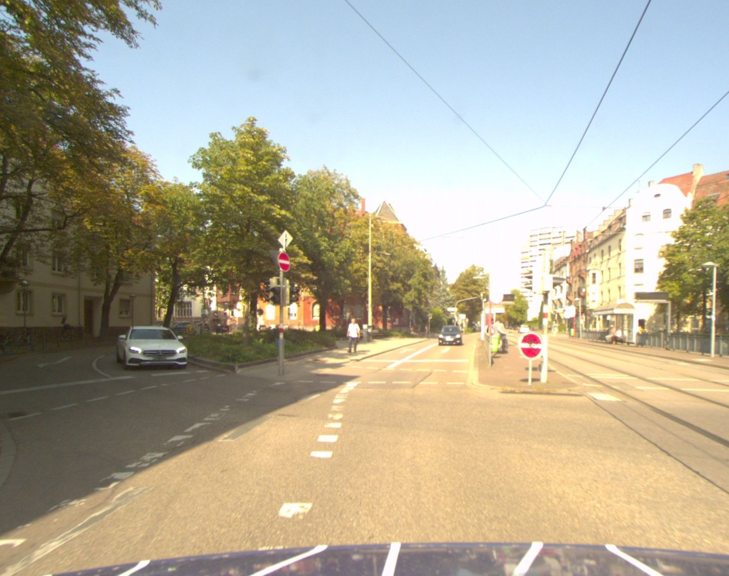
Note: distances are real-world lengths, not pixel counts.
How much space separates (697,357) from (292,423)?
61.8 ft

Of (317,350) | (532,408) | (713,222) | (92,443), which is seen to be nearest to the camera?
(92,443)

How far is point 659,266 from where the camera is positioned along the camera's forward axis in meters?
53.2

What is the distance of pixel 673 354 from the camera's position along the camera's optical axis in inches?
740

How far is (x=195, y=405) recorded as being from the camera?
28.7 ft

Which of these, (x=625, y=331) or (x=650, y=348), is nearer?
(x=650, y=348)

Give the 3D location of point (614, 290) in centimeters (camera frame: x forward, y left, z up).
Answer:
(6140, -3846, -41)

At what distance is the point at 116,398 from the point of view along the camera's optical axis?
961 centimetres

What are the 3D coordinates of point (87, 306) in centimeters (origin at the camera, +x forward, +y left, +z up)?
(3655, 2258, -177)

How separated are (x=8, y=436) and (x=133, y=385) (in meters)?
4.62

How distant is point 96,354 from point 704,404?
2465 centimetres

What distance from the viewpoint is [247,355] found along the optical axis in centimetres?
1539

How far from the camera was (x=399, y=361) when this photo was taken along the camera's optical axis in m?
18.5

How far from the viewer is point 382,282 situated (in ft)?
129

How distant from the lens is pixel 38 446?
620cm

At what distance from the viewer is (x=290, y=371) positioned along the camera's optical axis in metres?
15.1

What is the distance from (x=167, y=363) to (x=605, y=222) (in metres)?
82.0

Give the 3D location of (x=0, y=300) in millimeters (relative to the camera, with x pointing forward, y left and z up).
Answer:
(27541, 22039, -949)

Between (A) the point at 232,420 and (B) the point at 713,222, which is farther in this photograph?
(B) the point at 713,222

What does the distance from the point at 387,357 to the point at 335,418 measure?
45.0 feet

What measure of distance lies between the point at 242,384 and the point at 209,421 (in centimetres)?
462

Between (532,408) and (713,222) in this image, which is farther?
(713,222)

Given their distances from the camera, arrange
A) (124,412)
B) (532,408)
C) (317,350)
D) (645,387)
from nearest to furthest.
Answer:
(532,408), (124,412), (645,387), (317,350)
